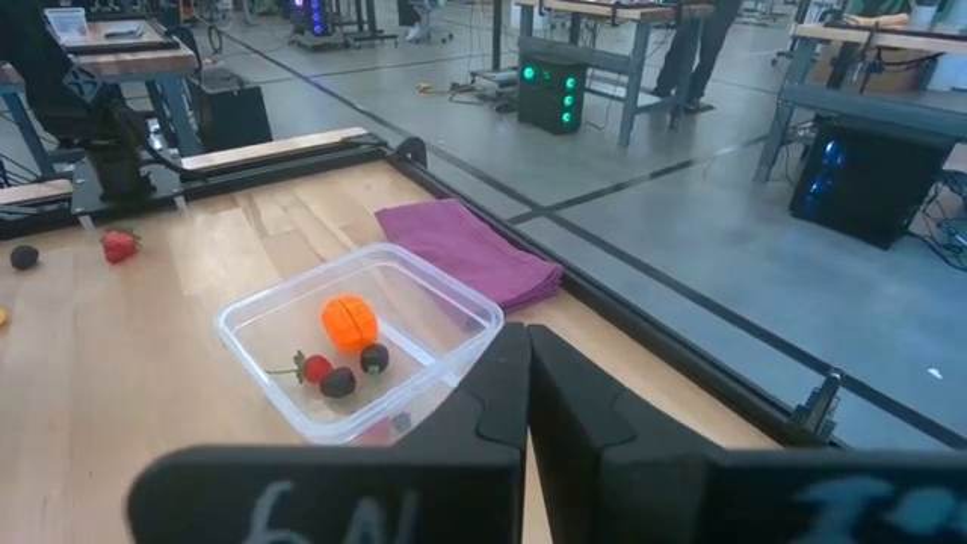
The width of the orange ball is 4.0 cm.
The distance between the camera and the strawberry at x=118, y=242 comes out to 55.1 cm.
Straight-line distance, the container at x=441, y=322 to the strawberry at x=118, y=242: 39.5 cm.
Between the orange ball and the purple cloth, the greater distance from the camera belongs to the purple cloth.
